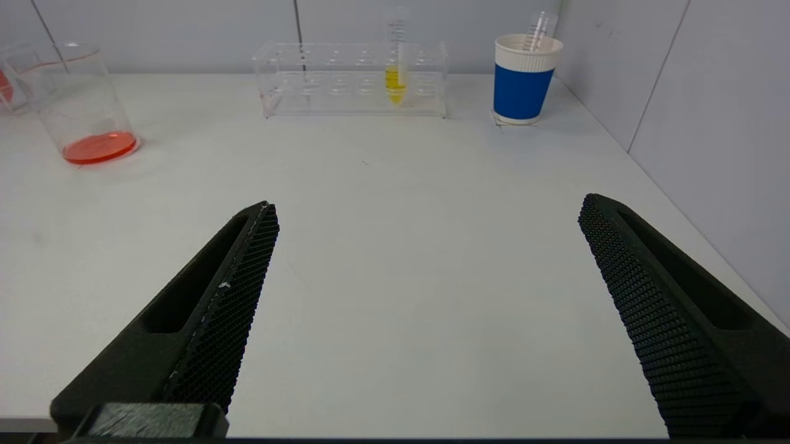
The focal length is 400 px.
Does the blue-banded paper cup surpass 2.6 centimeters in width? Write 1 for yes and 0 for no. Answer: 1
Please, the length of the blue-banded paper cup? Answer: around 8.9 centimeters
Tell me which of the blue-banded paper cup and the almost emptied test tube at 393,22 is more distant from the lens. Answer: I'd go with the almost emptied test tube.
